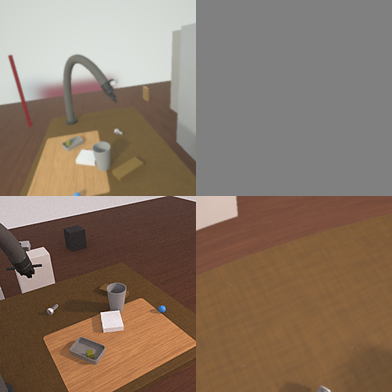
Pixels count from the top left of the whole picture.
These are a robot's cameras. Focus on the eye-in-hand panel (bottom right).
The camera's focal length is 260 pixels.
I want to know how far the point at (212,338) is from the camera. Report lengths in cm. 31 centimeters
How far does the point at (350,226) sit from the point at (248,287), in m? 0.21 meters
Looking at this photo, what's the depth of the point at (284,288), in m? 0.36 meters
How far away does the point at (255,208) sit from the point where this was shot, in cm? 167 centimeters
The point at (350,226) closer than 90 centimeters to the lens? Yep
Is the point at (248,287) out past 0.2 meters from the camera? Yep
